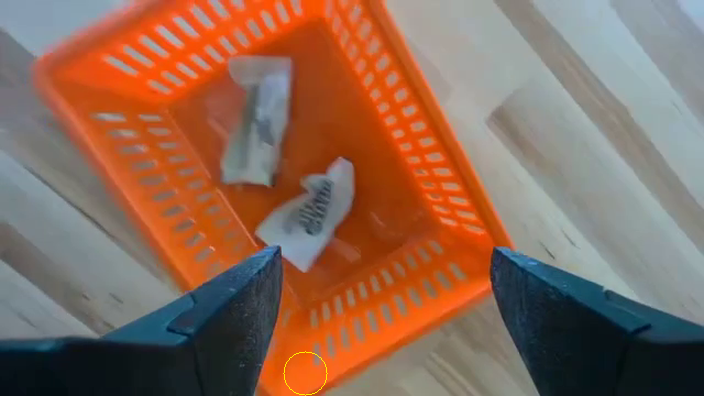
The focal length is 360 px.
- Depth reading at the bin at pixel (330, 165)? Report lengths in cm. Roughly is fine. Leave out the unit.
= 18
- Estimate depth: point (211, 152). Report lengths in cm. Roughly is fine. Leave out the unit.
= 18
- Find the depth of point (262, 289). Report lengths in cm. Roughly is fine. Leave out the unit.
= 9
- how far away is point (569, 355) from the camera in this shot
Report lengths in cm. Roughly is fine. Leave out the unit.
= 7
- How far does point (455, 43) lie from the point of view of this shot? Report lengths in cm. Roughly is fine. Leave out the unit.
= 18
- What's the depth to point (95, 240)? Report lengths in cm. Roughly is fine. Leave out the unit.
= 18
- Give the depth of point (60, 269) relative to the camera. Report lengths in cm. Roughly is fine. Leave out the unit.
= 18
